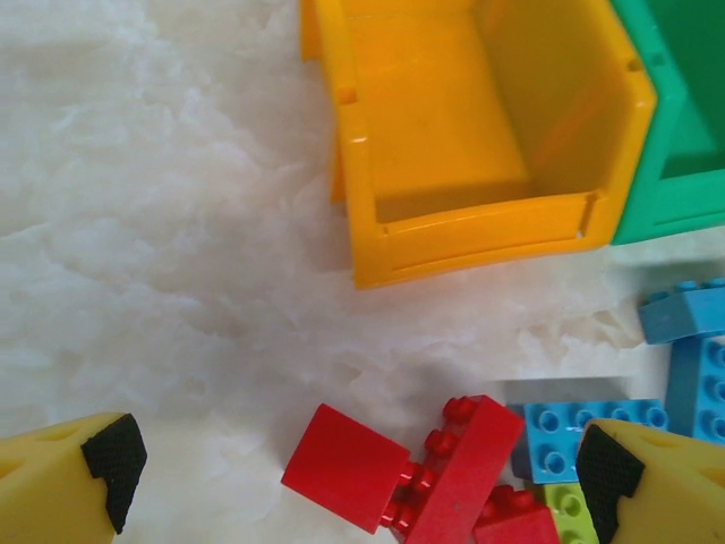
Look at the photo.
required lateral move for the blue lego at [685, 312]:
right
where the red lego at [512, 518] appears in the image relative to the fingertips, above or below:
below
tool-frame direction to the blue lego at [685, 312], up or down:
down
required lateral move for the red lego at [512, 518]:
right
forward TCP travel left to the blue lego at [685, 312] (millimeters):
102
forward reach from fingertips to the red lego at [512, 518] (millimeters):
38
